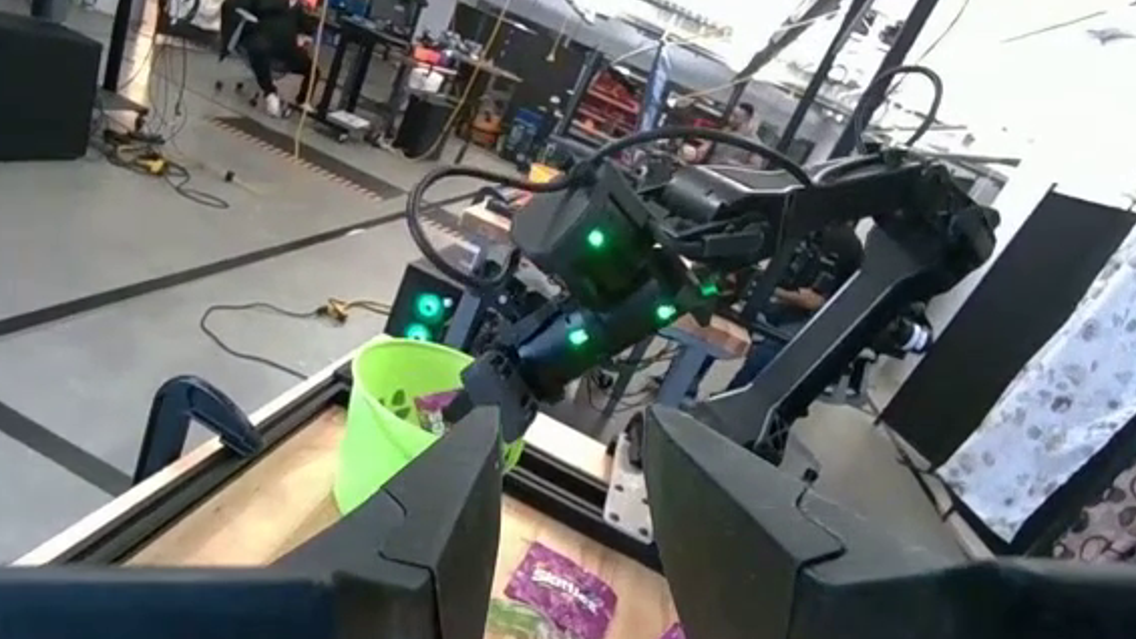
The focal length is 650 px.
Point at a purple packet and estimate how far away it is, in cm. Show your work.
Location: (553, 587)
Edges: (519, 566), (609, 621)
Size in the image = √((609 - 519)² + (621 - 566)²) = 105 px
Physical size ≈ 8.2 cm
Depth = focal length × physical size / size in the image = 650 × 8.2 / 105 = 50.8 cm
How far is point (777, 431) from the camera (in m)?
0.56
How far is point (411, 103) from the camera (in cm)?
548.3
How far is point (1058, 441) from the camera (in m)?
3.06
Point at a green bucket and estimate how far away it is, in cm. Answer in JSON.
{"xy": [403, 368], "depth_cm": 56.5}
